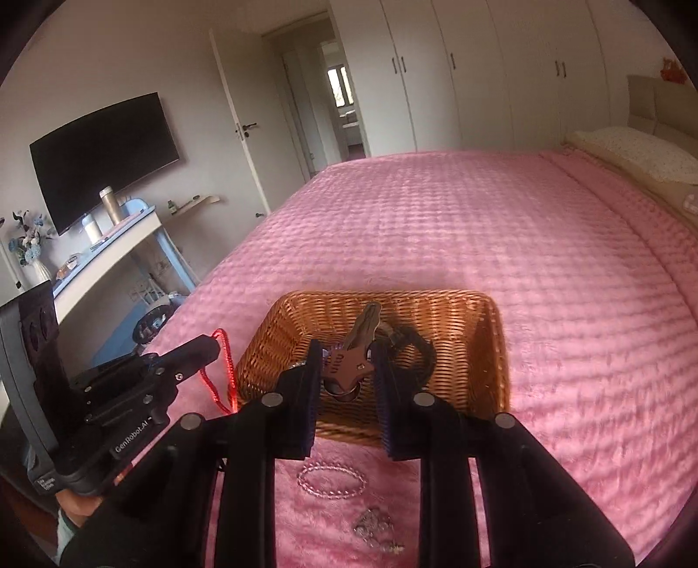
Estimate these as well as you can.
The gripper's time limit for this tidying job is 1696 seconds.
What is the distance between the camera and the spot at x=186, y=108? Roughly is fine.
136 centimeters

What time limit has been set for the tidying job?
1696 seconds

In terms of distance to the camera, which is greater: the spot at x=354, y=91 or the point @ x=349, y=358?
The spot at x=354, y=91

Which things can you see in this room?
A bed with a pink cover, a wicker basket, a beaded bracelet, a wall-mounted TV, white wardrobes, an open door and a desk with bottles on it.

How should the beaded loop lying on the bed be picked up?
Pinch it gently by one side and lift slowly, so the beads aren't pulled or snagged on the fluffy cover.

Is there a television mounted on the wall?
Yes, there is.

